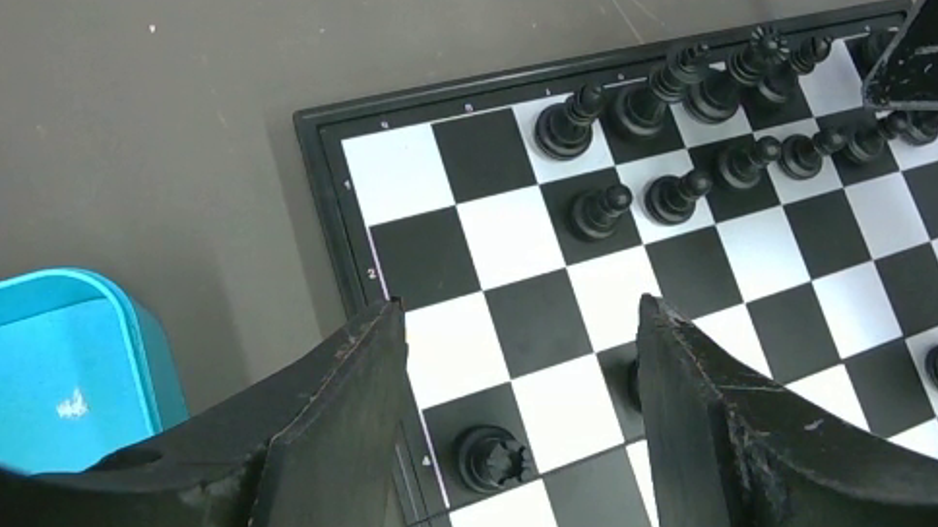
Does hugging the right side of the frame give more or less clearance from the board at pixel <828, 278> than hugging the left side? Less
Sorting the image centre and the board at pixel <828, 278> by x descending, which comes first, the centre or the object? The object
